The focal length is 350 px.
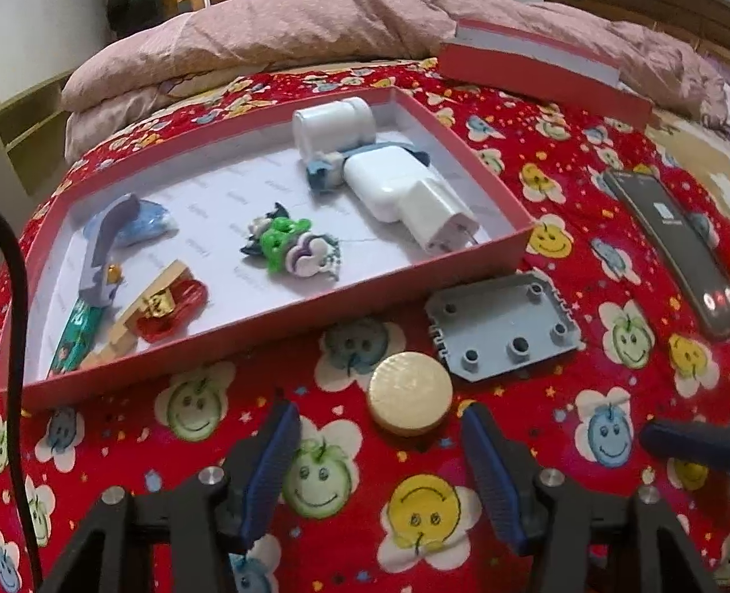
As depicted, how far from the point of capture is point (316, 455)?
0.12 meters

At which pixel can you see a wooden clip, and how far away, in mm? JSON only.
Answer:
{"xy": [122, 337], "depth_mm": 137}

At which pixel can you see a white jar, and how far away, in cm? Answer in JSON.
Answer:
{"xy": [335, 124], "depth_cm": 19.2}

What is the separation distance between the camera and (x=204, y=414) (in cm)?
12.7

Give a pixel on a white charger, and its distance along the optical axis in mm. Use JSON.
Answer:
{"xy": [409, 195], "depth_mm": 160}

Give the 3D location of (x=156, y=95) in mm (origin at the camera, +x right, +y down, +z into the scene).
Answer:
(-430, -419, 542)

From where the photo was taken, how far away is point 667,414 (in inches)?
4.47

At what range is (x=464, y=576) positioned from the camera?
0.09 m

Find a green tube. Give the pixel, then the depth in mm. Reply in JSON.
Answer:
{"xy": [77, 333], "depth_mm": 139}

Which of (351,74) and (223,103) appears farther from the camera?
(351,74)

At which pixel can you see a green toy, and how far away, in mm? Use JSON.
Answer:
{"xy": [289, 247], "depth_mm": 154}

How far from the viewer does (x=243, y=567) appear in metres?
0.09

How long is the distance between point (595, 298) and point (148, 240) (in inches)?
10.23

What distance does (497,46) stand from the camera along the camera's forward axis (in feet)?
1.35

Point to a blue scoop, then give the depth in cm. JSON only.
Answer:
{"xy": [123, 227], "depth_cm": 17.9}

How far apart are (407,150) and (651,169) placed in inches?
9.91

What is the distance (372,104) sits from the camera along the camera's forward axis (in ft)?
0.79

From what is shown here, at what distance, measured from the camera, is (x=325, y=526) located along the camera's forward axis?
0.10 meters

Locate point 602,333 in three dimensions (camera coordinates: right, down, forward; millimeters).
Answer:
(115, 17, 142)

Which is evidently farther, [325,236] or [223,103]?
[223,103]

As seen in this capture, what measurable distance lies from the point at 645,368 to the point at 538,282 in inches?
2.85

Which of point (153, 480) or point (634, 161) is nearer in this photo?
point (153, 480)

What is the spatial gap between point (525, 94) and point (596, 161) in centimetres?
16.3
